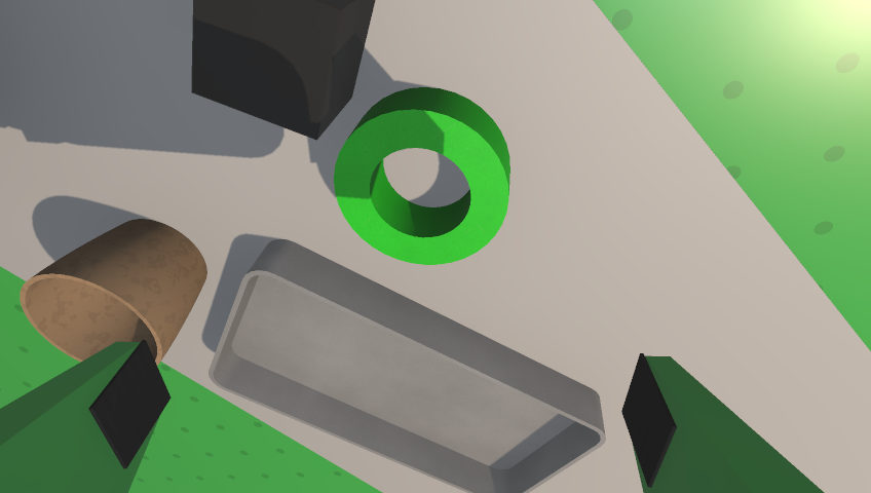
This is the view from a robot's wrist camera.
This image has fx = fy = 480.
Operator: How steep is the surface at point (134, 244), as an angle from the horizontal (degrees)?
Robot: Around 81 degrees
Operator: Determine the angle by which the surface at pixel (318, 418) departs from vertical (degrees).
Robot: Around 0 degrees
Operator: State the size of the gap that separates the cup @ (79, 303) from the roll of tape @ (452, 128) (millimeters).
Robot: Around 78 millimeters
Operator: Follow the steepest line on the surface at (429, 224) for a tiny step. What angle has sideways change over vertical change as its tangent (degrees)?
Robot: Around 0 degrees
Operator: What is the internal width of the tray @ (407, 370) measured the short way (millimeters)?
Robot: Around 82 millimeters
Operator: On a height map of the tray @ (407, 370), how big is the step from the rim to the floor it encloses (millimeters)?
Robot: Around 18 millimeters
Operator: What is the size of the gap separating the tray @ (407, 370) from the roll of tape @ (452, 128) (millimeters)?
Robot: Around 32 millimeters
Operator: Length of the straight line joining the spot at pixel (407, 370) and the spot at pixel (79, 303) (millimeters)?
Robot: Around 140 millimeters
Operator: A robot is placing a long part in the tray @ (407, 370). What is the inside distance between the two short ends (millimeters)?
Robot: Around 162 millimeters
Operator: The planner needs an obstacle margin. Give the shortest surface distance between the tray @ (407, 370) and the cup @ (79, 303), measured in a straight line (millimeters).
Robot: Around 15 millimeters
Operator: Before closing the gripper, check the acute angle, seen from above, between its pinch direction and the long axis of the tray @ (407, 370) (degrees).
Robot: Around 28 degrees
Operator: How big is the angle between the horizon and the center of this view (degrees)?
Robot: Around 53 degrees
